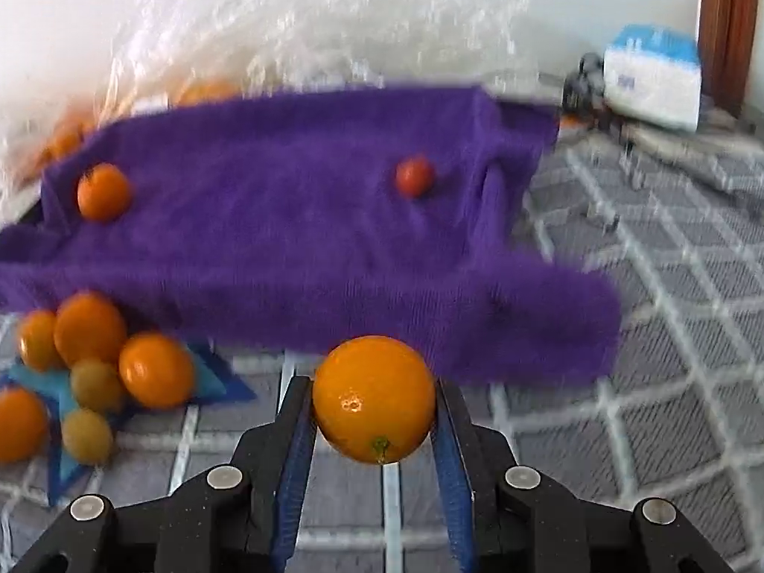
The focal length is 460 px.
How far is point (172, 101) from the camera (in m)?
0.376
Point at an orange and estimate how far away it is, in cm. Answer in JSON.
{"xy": [374, 387], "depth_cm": 10.3}
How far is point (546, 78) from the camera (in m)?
0.391
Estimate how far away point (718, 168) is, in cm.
26.7
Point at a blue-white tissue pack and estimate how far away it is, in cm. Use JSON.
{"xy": [651, 64], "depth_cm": 29.8}
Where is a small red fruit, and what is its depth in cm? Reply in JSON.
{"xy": [415, 175], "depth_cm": 25.4}
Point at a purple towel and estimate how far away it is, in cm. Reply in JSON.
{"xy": [271, 229], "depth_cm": 25.9}
